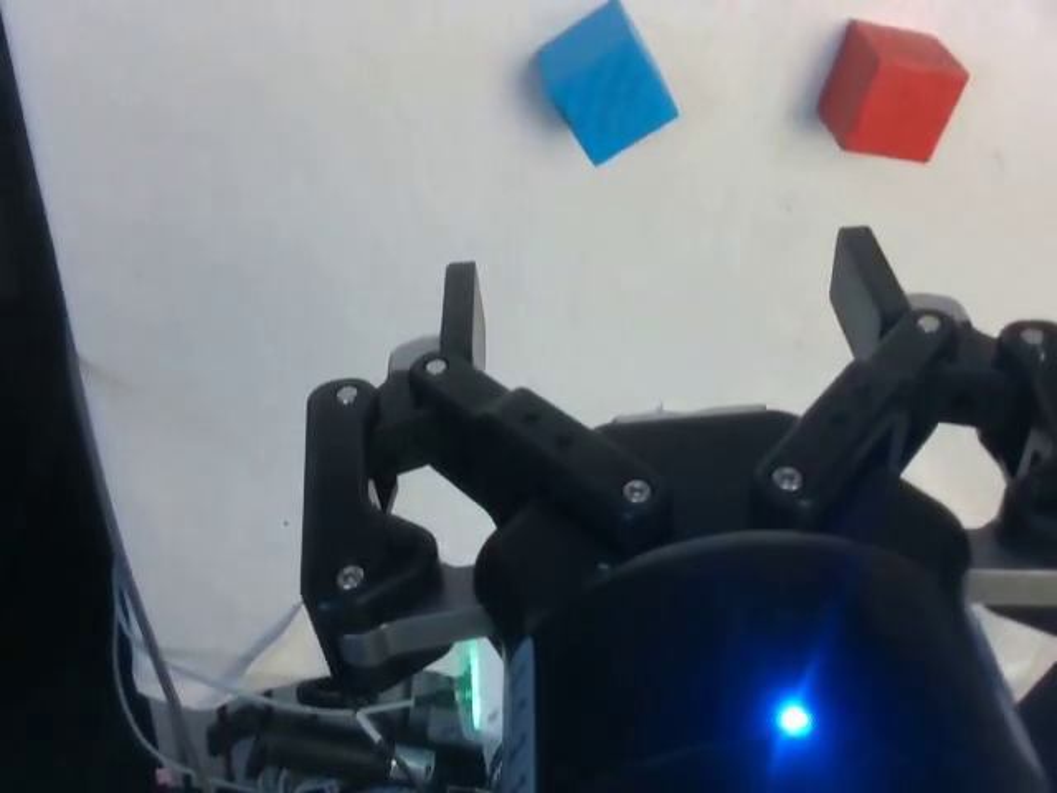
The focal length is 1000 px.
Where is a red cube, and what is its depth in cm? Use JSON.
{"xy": [892, 93], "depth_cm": 50.2}
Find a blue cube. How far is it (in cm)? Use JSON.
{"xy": [606, 81], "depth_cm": 48.4}
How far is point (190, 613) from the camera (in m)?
0.802
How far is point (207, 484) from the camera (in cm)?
71.2
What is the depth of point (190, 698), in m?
0.862
